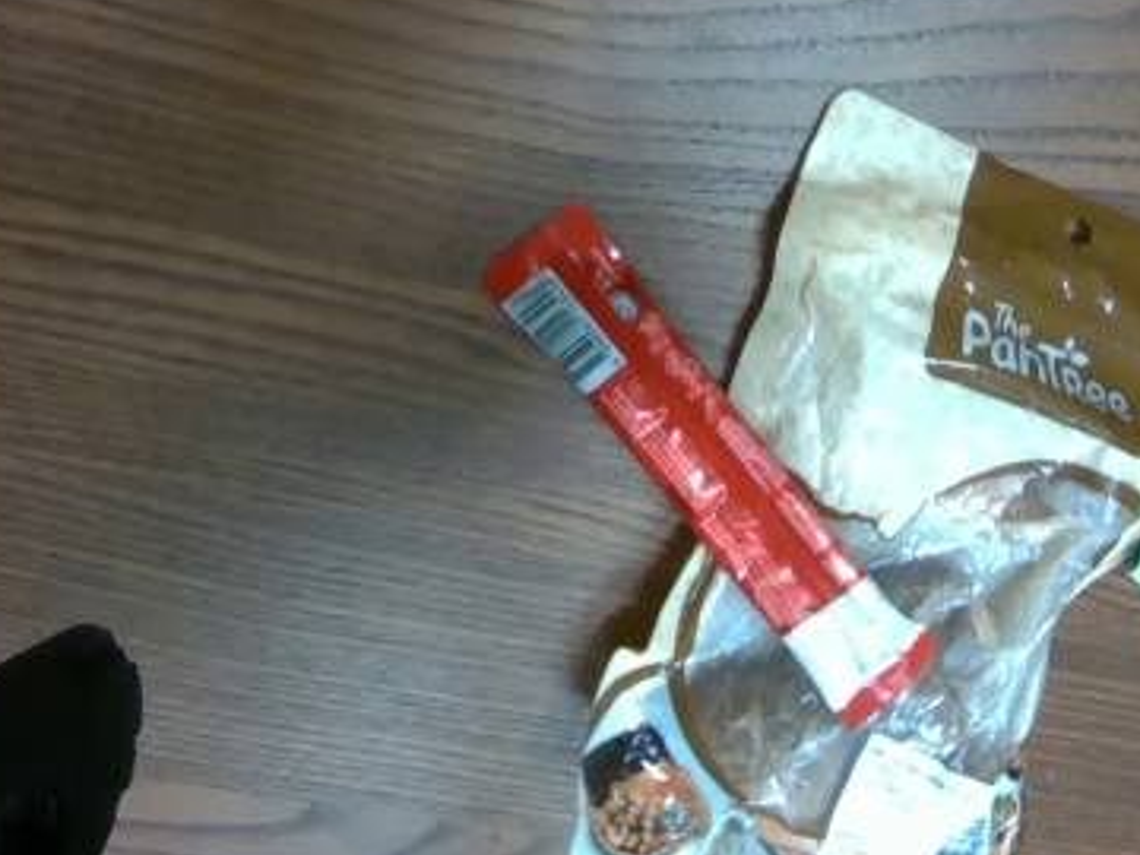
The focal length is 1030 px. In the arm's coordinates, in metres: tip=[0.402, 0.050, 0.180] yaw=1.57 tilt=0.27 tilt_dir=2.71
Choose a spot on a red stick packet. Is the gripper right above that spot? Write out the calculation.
Red stick packet: at (562, 283)
Going straight down, the gripper lands at: (588, 311)
Gap right in the picture ≈ -0.006 m
Gap up in the picture ≈ 0.007 m
Picture right, in the arm's axes = (cos(yaw), sin(yaw)) = (cos(1.57), sin(1.57)) = (0.001, 1.000)
Picture up, in the arm's axes = (-sin(yaw), cos(yaw)) = (-1.000, 0.001)
Move = gap right · picture right + gap up · picture up = -0.006 · (0.001, 1.000) + 0.007 · (-1.000, 0.001) = (-0.007, -0.006) m
Target = tip + move = (0.402, 0.050) + (-0.007, -0.006) = (0.395, 0.044) m
Distance to move = √((-0.007)² + (-0.006)²) = 0.009 m
Lined up (within 0.02 m)? 0.009 < 0.02, so yes
